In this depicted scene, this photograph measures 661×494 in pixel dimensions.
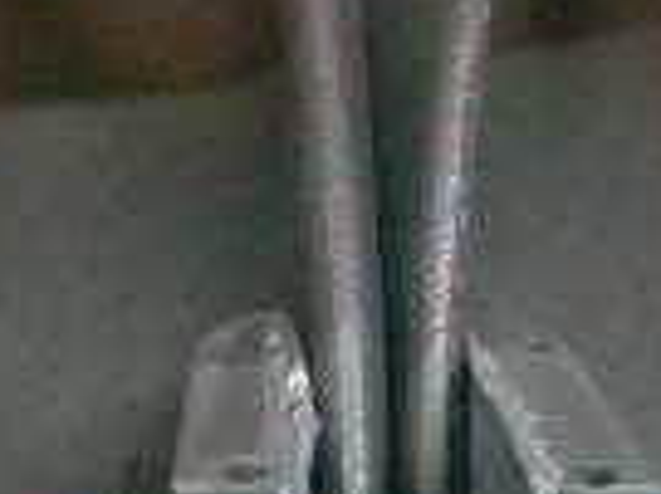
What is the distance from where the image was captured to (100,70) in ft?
0.634

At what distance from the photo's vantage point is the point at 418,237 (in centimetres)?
11.3

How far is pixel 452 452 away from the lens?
0.099m

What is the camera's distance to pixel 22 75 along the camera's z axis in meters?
0.192

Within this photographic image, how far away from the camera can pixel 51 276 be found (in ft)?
0.554

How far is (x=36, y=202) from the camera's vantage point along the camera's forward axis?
178mm
